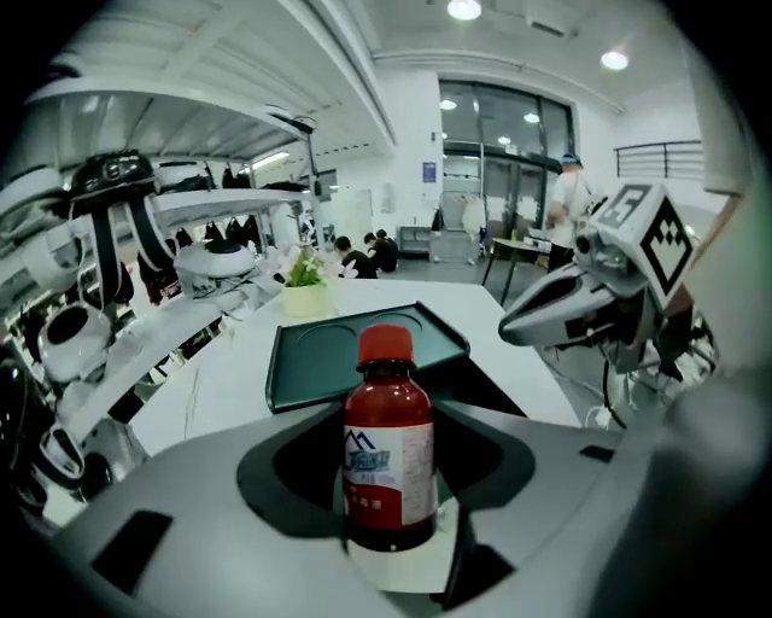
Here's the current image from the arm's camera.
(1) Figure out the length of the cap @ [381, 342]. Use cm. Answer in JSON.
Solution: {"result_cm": 2.6}
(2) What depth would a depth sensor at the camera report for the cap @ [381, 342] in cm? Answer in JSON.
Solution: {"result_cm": 8.8}
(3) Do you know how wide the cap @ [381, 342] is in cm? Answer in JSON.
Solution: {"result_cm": 1.8}
